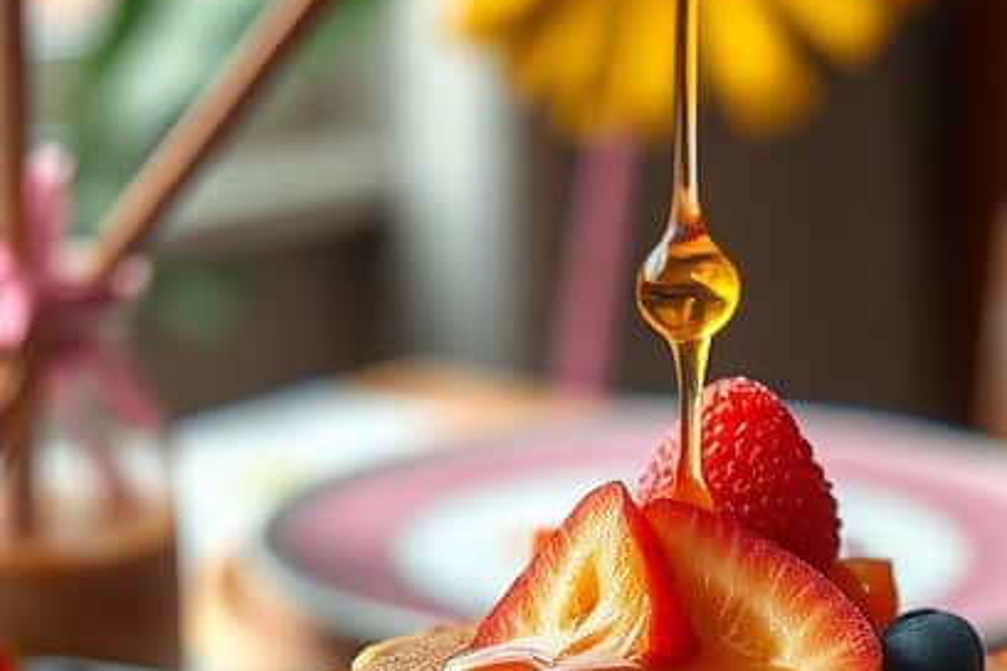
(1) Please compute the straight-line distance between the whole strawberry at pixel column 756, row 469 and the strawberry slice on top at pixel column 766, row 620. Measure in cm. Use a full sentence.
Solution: The whole strawberry at pixel column 756, row 469 and the strawberry slice on top at pixel column 766, row 620 are 2.1 cm apart.
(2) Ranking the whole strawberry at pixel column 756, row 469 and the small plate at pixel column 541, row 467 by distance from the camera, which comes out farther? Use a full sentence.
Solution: From the camera's viewpoint, the farther of the whole strawberry at pixel column 756, row 469 and the small plate at pixel column 541, row 467 is the small plate.
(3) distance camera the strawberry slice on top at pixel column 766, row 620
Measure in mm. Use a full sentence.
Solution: Along the camera's viewing axis, the strawberry slice on top at pixel column 766, row 620 is 469 mm out.
